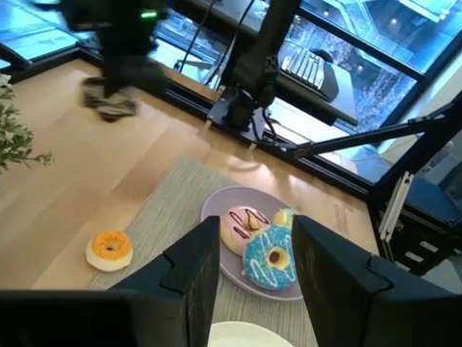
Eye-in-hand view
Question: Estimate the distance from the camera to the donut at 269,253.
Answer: 15.9 inches

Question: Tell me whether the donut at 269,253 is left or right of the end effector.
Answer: right

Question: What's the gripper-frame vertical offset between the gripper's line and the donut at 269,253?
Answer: 7.0 inches down

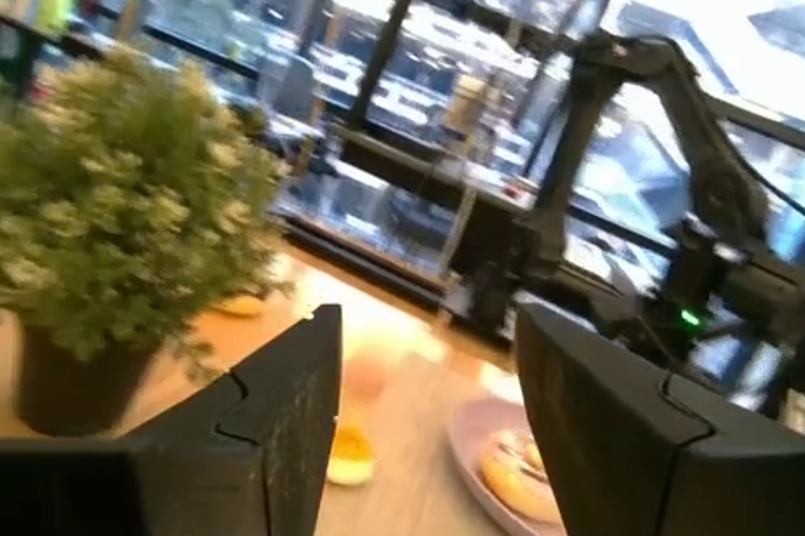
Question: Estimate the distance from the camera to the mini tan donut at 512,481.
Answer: 17.7 inches

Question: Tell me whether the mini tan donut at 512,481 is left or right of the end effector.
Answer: right

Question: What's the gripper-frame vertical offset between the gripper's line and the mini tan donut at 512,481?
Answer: 11.2 inches down

